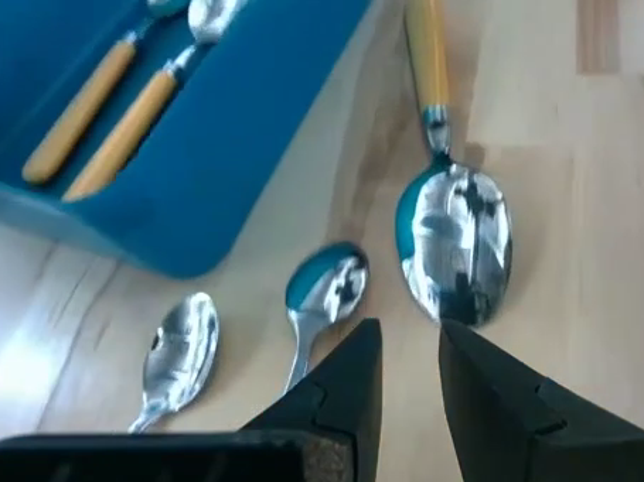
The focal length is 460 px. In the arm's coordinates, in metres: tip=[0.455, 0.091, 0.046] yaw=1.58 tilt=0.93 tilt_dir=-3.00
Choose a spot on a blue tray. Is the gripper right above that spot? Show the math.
Blue tray: pixel (7, 54)
Spot straight below the gripper: (428, 395)
Gap right in the image ≈ -0.212 m
Gap up in the image ≈ 0.186 m
Image right, in the arm's axes = (cos(yaw), sin(yaw)) = (cos(1.58), sin(1.58)) = (-0.009, 1.000)
Image up, in the arm's axes = (-sin(yaw), cos(yaw)) = (-1.000, -0.009)
Move = gap right * image right + gap up * image up = -0.212 * (-0.009, 1.000) + 0.186 * (-1.000, -0.009) = (-0.184, -0.214) m
Target = tip + move = (0.455, 0.091) + (-0.184, -0.214) = (0.271, -0.123) m
Length of the move = sqrt((-0.184)^2 + (-0.214)^2) = 0.282 m
Lined up (within 0.02 m)? 0.282 >= 0.02, so no
